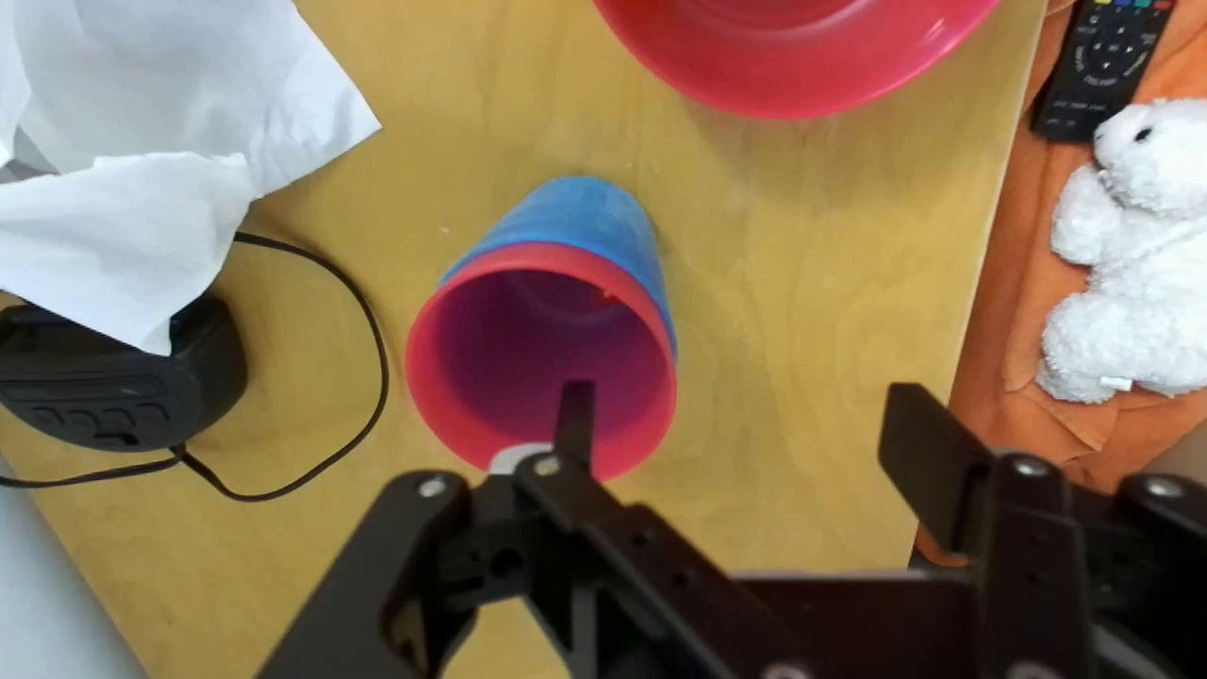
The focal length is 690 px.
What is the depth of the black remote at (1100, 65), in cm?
41.2
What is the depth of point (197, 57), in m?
0.235
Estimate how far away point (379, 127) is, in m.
0.258
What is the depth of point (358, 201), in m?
0.275
